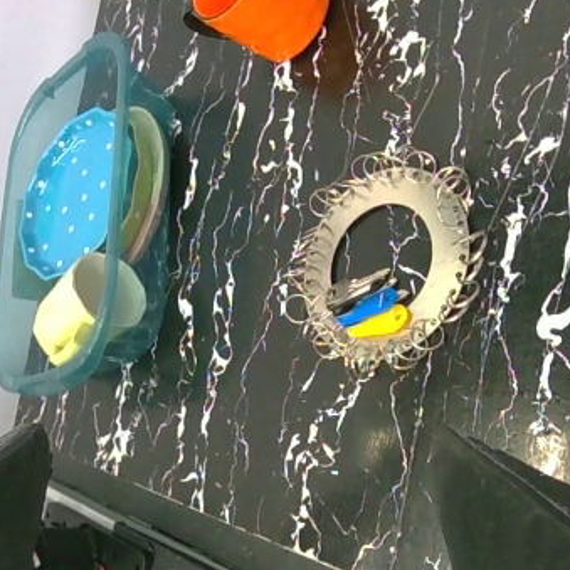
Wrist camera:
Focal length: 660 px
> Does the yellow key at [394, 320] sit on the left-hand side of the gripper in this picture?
Nope
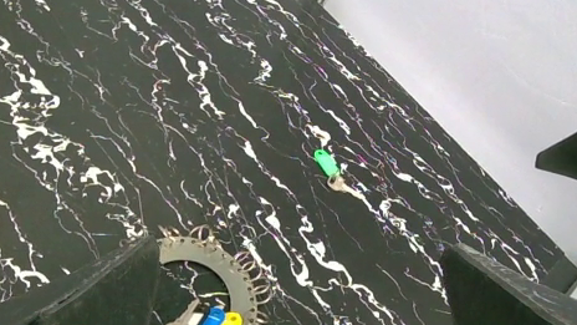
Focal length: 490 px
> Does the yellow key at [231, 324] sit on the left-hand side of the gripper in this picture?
Yep
